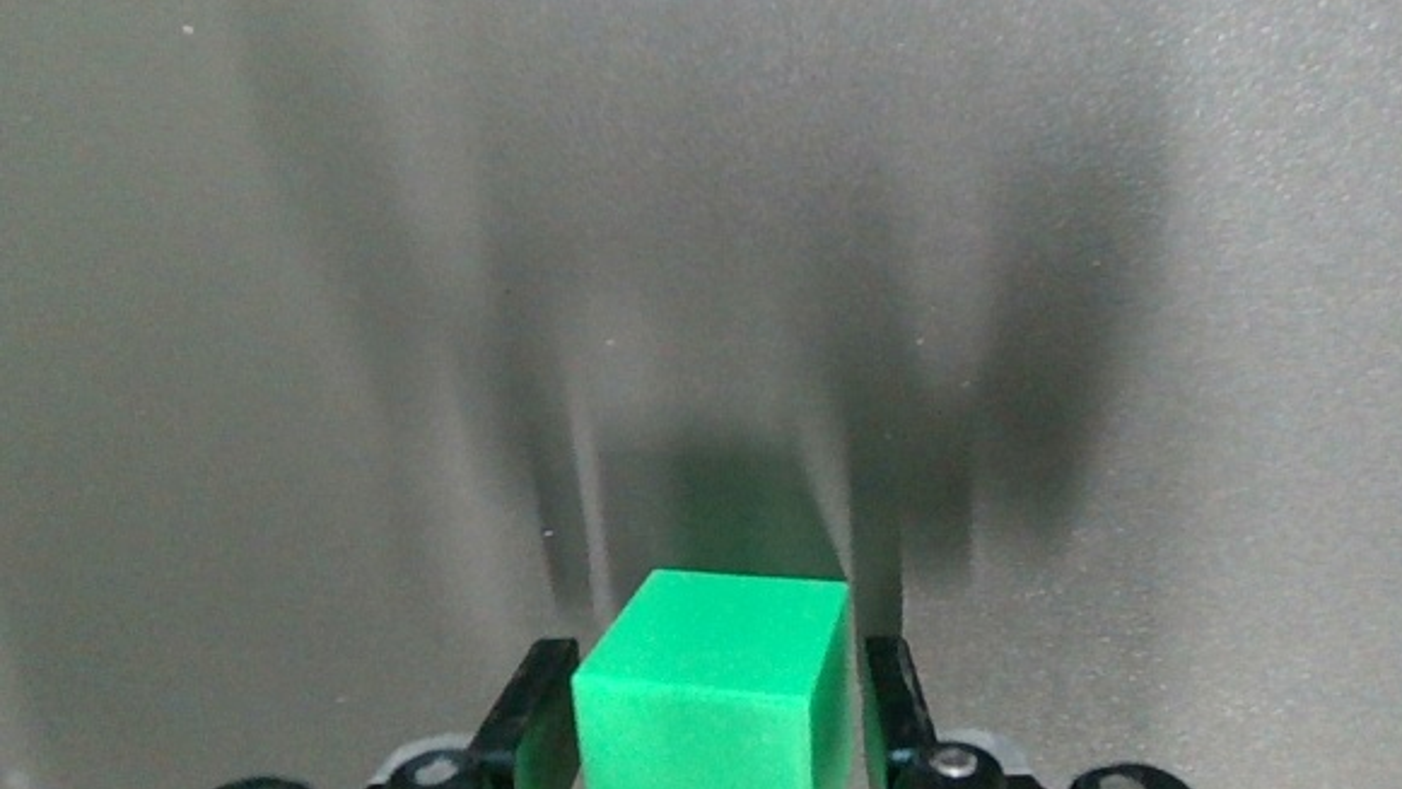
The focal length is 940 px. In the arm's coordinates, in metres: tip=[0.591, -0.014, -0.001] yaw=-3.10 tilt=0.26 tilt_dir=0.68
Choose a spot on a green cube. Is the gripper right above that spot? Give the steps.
Green cube: pixel (715, 732)
Going straight down, the gripper lands at: (721, 728)
Gap right in the picture ≈ 0.009 m
Gap up in the picture ≈ 0.021 m
Picture right, in the arm's axes = (cos(yaw), sin(yaw)) = (cos(-3.10), sin(-3.10)) = (-0.999, -0.042)
Picture up, in the arm's axes = (-sin(yaw), cos(yaw)) = (0.042, -0.999)
Move = gap right * picture right + gap up * picture up = 0.009 * (-0.999, -0.042) + 0.021 * (0.042, -0.999) = (-0.008, -0.021) m
Goal = tip + move = (0.591, -0.014) + (-0.008, -0.021) = (0.583, -0.035) m
Distance to move = sqrt((-0.008)^2 + (-0.021)^2) = 0.022 m
Lined up (within 0.02 m)? 0.022 >= 0.02, so no
